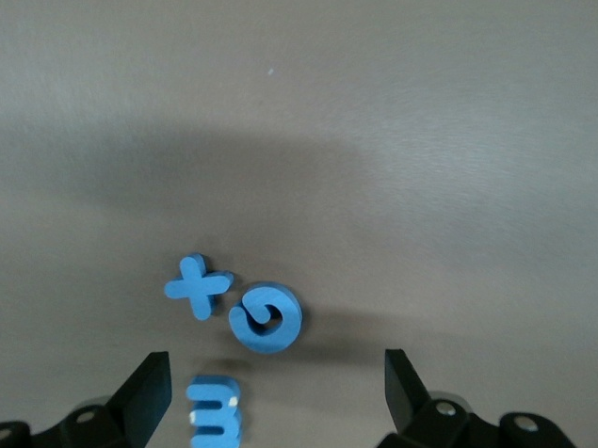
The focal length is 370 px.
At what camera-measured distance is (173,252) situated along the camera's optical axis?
0.562 feet

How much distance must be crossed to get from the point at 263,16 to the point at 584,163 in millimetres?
153

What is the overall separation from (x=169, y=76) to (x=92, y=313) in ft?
0.389

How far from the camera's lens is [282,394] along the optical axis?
0.596 ft

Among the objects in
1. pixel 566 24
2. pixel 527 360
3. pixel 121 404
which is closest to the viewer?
pixel 121 404

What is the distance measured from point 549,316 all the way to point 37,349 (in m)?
0.251

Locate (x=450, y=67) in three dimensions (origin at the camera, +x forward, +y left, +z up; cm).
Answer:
(15.3, -6.4, 6.7)

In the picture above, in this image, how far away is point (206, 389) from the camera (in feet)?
0.572

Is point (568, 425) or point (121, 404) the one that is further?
point (568, 425)

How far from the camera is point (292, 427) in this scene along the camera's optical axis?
185 mm

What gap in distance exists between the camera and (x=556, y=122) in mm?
156

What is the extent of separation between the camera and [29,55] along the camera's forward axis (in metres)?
0.159

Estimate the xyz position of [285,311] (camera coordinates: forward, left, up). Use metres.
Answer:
(0.167, 0.006, -0.040)

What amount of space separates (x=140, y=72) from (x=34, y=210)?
0.270 feet

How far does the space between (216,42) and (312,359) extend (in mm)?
151

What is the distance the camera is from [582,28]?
0.149m

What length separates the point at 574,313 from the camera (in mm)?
170

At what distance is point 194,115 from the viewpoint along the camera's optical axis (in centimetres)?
16.1

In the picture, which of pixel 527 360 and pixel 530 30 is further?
pixel 527 360

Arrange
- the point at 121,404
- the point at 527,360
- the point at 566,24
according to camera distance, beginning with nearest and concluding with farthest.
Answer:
the point at 121,404 → the point at 566,24 → the point at 527,360

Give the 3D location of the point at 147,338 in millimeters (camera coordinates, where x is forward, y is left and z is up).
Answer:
(179, 75, -56)

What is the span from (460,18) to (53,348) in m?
0.243

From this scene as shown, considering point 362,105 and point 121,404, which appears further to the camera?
point 362,105
